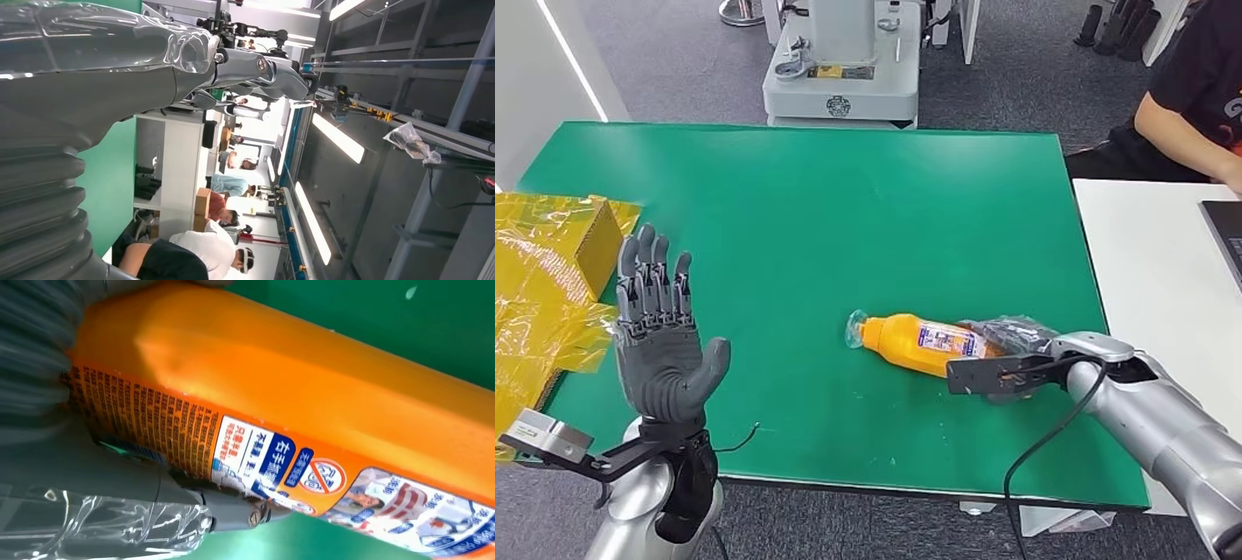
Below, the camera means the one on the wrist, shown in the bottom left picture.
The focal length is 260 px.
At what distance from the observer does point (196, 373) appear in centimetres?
8.1

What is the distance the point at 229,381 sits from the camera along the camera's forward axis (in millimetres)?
81
